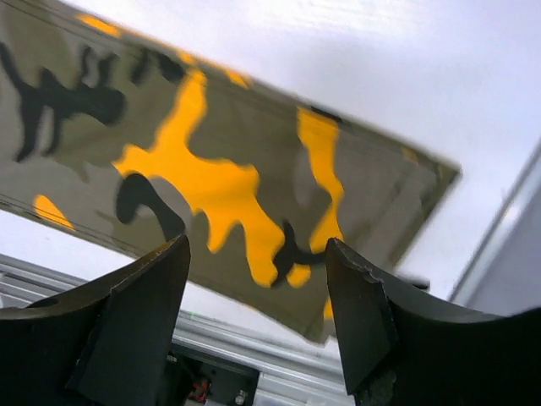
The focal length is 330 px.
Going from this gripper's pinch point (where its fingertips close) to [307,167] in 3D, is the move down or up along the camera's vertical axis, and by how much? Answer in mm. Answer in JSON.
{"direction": "up", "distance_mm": 46}

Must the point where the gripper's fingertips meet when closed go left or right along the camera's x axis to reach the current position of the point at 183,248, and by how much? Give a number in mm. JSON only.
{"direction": "left", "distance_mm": 31}

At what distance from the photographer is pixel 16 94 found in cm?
26.8

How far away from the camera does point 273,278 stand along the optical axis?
0.295 m

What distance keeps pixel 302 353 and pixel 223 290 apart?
0.355 feet

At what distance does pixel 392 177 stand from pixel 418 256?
7.4 cm

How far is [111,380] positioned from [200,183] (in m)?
0.201

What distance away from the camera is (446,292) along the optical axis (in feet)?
0.895

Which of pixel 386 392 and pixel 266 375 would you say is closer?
pixel 386 392

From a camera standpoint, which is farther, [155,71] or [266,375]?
[266,375]

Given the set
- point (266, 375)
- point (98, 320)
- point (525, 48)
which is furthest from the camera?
point (266, 375)

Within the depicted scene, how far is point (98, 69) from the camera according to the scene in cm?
24.0

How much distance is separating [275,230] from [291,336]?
0.409 feet

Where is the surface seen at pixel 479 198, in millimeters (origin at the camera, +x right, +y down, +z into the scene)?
(147, -7, 230)

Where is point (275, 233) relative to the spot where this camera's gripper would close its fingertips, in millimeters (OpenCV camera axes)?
(10, 5, 126)

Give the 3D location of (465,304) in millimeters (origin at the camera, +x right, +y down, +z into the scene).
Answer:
(165, 81, 277)

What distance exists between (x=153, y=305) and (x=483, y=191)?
227 millimetres

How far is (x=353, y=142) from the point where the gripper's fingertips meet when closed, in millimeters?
116

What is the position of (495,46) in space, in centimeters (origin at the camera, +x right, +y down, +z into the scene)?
(13.2, -9.5, 19.2)

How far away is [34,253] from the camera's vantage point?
0.349 meters

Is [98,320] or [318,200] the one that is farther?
[318,200]

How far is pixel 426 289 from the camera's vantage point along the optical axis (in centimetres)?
27.4

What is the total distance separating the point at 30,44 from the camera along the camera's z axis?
0.796 ft

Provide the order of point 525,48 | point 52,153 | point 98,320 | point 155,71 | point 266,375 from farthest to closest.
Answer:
point 266,375 → point 52,153 → point 155,71 → point 525,48 → point 98,320

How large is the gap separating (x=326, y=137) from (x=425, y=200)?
84mm

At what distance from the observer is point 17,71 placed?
0.255m

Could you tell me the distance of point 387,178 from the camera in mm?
233
